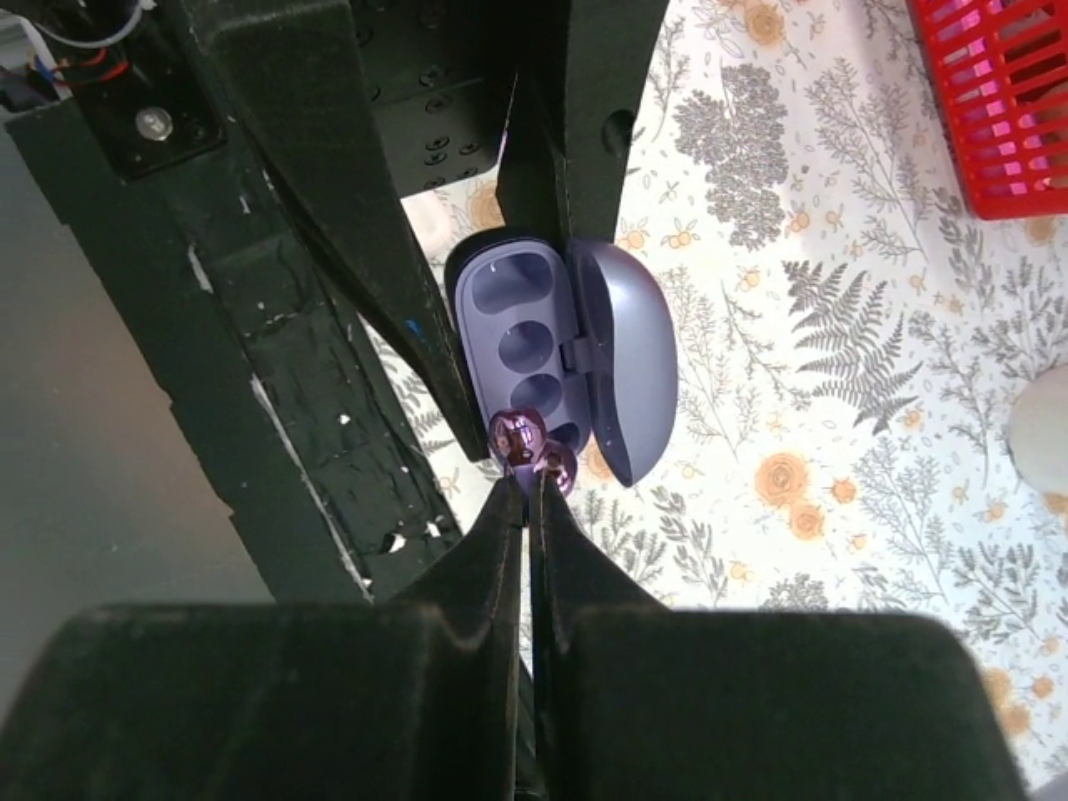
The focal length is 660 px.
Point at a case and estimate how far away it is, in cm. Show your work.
Pixel: (564, 334)
Edge pixels: (448, 289), (677, 390)
Size in pixels = √((677 - 448)² + (390 - 289)²) = 250 px
Physical size ≈ 5.6 cm
Distance = focal length × physical size / size in pixels = 660 × 5.6 / 250 = 14.8 cm
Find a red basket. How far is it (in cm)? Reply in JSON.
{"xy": [995, 50], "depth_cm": 43.6}
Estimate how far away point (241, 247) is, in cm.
41.7
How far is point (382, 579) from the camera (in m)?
0.453
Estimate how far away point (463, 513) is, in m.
0.456
